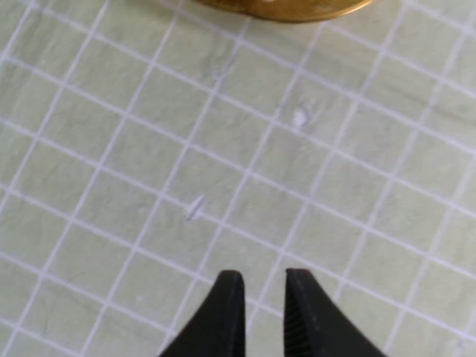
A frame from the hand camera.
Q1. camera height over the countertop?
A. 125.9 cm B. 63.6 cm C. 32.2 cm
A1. C

